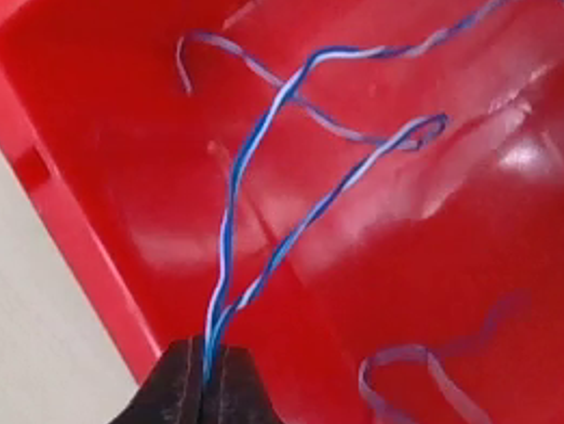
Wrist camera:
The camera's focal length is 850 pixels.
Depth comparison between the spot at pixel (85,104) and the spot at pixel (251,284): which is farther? My answer is the spot at pixel (251,284).
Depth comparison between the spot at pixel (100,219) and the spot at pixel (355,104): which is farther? My answer is the spot at pixel (355,104).
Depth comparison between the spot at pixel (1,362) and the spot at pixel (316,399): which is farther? My answer is the spot at pixel (1,362).
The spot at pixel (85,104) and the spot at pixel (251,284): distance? Around 5.9cm, point to point.
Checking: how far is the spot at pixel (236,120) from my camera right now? Estimated at 21.9cm.
